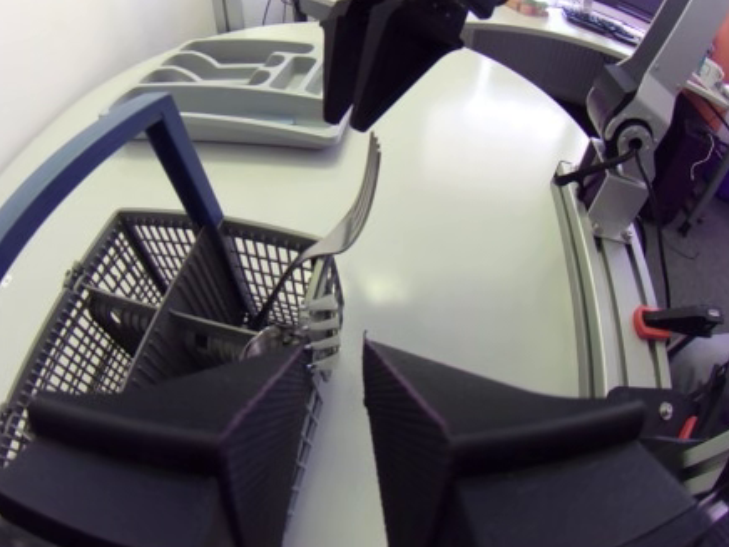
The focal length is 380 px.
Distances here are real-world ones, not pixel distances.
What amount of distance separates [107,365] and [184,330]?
0.089m

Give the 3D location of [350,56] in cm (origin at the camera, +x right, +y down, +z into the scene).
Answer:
(-0.8, -14.9, 23.0)

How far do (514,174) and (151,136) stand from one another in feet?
1.331

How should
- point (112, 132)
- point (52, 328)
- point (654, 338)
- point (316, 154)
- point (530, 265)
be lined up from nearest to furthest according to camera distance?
point (112, 132) → point (52, 328) → point (654, 338) → point (530, 265) → point (316, 154)

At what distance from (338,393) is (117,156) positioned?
0.448 m

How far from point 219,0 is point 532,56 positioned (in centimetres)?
182.4

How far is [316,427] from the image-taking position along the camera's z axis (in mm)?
255

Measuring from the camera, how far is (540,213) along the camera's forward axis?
393 mm

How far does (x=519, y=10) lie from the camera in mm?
993

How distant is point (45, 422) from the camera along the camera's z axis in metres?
0.034

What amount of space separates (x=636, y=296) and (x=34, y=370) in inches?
17.83

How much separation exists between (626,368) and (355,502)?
22.6cm

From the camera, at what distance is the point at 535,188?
0.418 m

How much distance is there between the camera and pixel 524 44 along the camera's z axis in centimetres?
174.0

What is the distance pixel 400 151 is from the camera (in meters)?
0.446

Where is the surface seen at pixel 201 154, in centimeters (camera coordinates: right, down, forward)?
(-20.7, -15.1, 43.5)

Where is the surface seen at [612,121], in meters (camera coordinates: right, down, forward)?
(0.220, -0.127, 0.260)

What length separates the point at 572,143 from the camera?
48.8 cm

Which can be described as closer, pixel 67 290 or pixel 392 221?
pixel 67 290

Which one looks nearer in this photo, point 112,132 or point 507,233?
point 112,132

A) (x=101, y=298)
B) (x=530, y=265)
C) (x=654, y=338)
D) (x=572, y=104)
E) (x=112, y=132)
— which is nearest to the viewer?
(x=112, y=132)

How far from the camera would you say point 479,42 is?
1.790m

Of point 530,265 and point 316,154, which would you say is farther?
point 316,154
